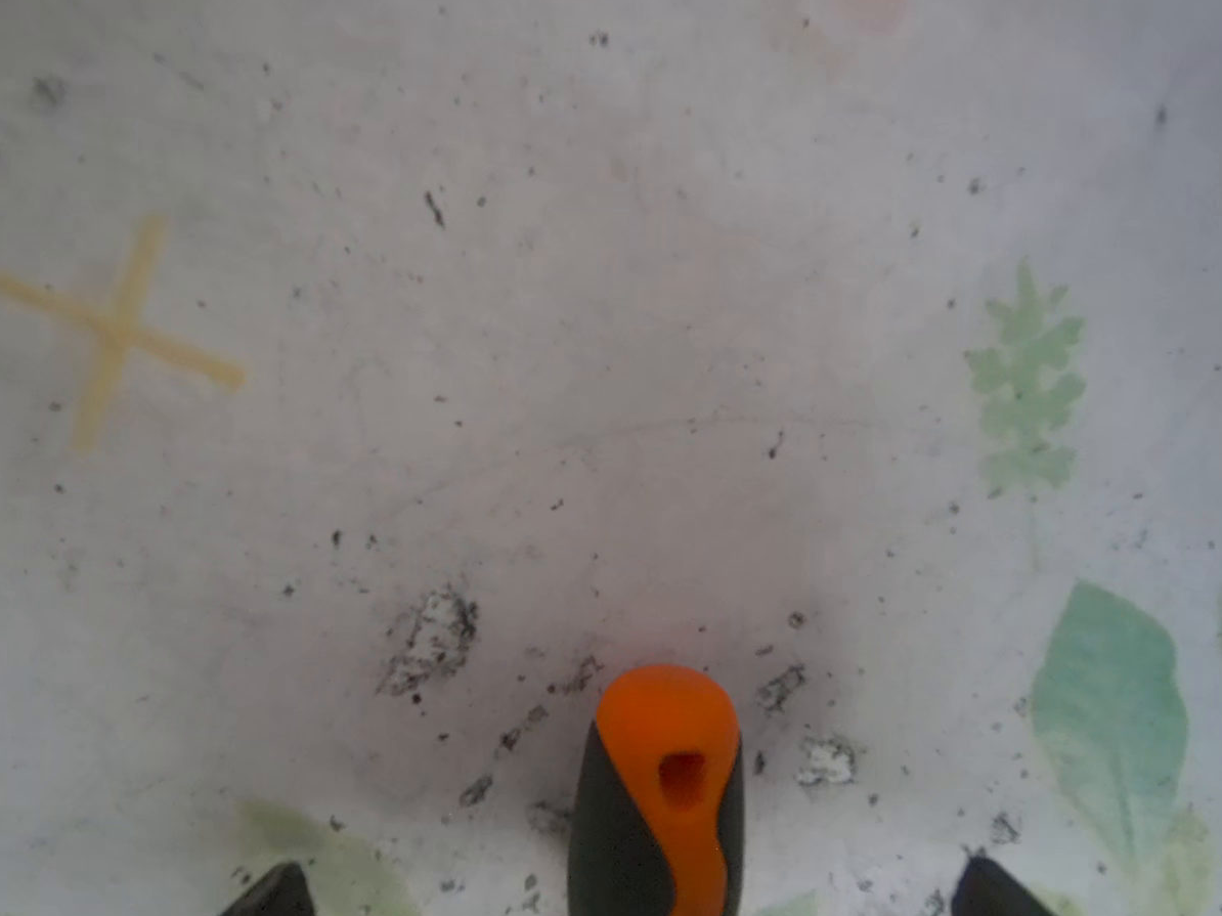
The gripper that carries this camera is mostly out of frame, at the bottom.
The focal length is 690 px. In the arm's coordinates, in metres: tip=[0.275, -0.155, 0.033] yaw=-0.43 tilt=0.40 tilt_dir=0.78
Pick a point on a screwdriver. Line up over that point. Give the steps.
Screwdriver: at (658, 772)
Going straight down, the gripper lands at: (634, 912)
Offset right in the image ~ 0.003 m
Offset up in the image ~ 0.019 m
Image right, in the arm's axes = (cos(yaw), sin(yaw)) = (cos(-0.43), sin(-0.43)) = (0.909, -0.417)
Image up, in the arm's axes = (-sin(yaw), cos(yaw)) = (0.417, 0.909)
Move = offset right * image right + offset up * image up = 0.003 * (0.909, -0.417) + 0.019 * (0.417, 0.909) = (0.011, 0.016) m
New position = tip + move = (0.275, -0.155) + (0.011, 0.016) = (0.286, -0.139) m
Length of the move = sqrt(0.011**2 + 0.016**2) = 0.019 m
Already lined up (within 0.02 m)? 0.019 < 0.02, so yes
